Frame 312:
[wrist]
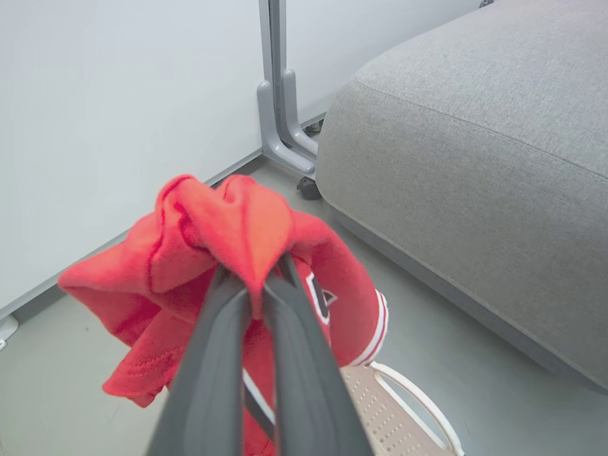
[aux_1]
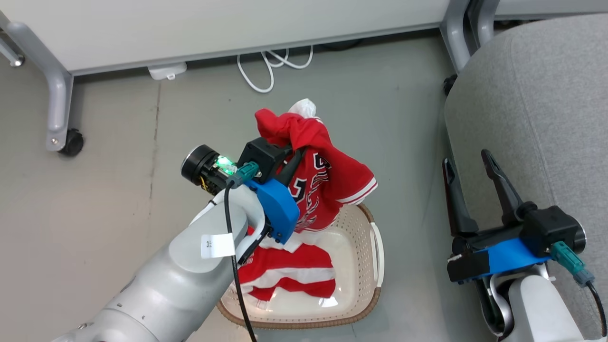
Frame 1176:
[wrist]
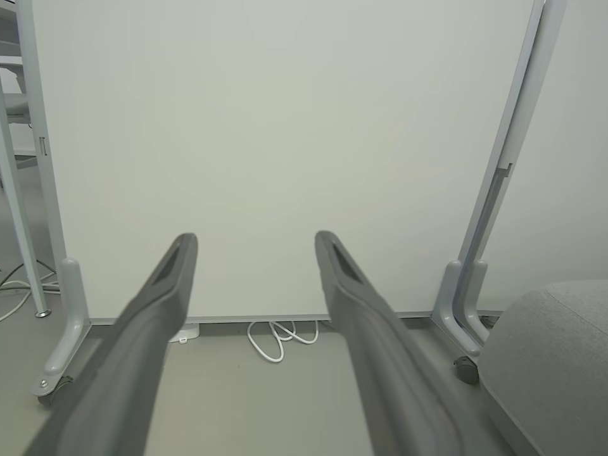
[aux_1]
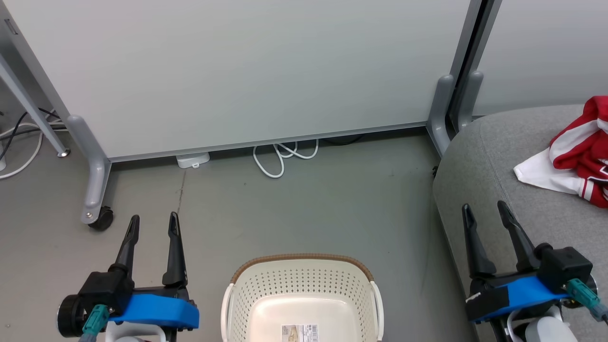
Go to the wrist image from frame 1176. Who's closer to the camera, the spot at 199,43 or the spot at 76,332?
Comparing the spot at 199,43 and the spot at 76,332, the smaller distance from the camera belongs to the spot at 199,43.

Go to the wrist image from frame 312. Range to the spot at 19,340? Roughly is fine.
Along the camera's viewing axis, the spot at 19,340 is 519 mm out.

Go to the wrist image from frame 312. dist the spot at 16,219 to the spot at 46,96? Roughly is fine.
The direct distance between the spot at 16,219 and the spot at 46,96 works out to 202 mm.

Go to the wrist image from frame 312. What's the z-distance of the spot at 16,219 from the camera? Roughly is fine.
Along the camera's viewing axis, the spot at 16,219 is 429 mm out.

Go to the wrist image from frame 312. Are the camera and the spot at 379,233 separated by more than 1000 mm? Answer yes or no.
No.

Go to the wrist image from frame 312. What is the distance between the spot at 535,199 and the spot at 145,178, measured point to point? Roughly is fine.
The straight-line distance between the spot at 535,199 and the spot at 145,178 is 597 mm.

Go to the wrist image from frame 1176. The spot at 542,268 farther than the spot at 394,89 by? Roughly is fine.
The spot at 542,268 is more remote from the camera than the spot at 394,89 by 301 mm.

